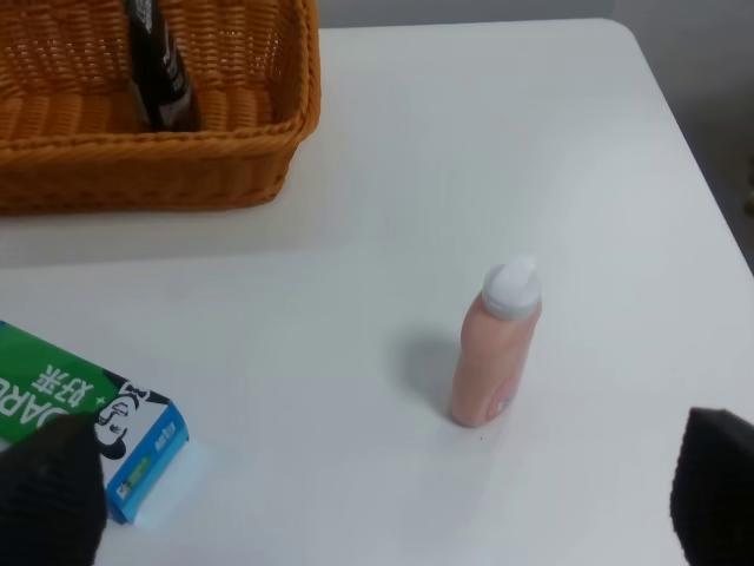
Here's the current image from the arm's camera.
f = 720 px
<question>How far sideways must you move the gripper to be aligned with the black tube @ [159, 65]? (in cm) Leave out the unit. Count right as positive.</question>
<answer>-13.6</answer>
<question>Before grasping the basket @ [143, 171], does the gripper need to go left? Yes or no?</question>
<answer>yes</answer>
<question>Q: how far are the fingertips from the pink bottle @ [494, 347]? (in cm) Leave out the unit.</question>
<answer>24.4</answer>
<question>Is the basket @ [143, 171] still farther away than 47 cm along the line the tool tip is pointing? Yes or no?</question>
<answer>no</answer>
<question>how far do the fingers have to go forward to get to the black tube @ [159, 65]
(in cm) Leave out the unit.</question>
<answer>40.3</answer>
